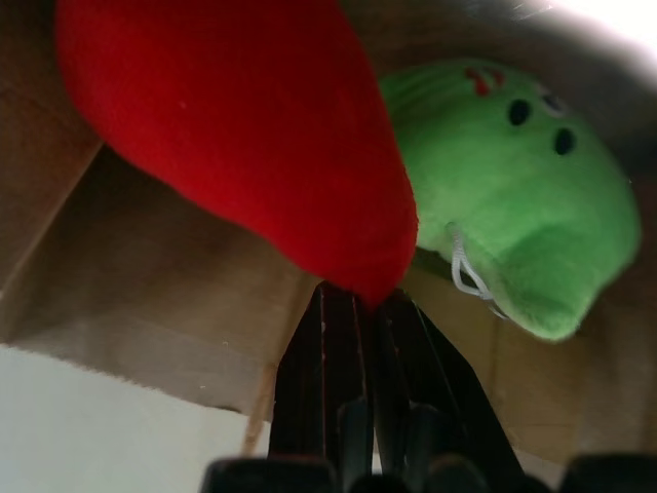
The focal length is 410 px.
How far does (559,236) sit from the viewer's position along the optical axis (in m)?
0.125

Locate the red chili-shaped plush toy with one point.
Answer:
(236, 122)

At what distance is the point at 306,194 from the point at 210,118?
0.82 inches

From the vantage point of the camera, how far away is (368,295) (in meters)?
0.083

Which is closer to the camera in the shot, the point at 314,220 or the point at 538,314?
the point at 314,220

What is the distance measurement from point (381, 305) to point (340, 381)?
2.2 cm

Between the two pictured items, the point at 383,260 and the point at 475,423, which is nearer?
the point at 475,423

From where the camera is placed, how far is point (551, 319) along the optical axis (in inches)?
4.41

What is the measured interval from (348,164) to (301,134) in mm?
10

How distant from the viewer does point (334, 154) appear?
7.2 centimetres

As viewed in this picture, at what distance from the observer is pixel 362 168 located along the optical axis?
0.075m

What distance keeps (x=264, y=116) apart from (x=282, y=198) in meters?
0.014

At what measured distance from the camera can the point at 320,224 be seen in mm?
74

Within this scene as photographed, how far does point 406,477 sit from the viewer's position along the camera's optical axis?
0.063 meters

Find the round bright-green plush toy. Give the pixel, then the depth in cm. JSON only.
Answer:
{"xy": [512, 195], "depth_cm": 12.3}

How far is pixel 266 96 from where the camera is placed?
6.9cm

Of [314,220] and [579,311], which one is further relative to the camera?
[579,311]

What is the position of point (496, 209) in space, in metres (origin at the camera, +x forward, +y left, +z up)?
(0.123, -0.053, 0.012)

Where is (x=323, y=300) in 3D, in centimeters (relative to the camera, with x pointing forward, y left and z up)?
(7.6, 0.0, -1.0)
